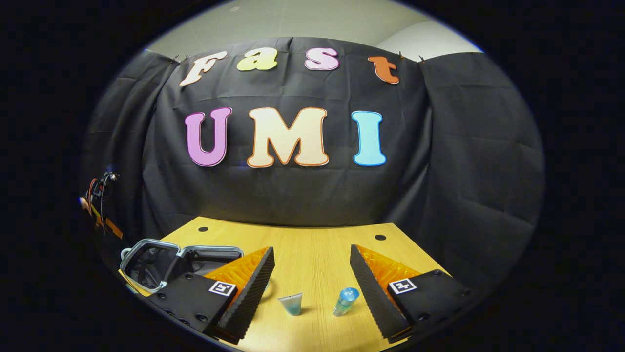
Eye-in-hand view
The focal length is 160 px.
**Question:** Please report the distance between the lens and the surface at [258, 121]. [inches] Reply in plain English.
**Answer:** The surface at [258, 121] sits about 25.6 inches away.

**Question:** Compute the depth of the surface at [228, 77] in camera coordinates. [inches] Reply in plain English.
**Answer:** Around 23.3 inches.

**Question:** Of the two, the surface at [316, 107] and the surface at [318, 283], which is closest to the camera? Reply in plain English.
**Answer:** The closer one is the surface at [318, 283].

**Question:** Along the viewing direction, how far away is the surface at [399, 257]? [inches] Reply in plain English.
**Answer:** I'd estimate 18.7 inches.

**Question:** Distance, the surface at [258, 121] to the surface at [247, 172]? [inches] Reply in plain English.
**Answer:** I'd say 10.9 inches.

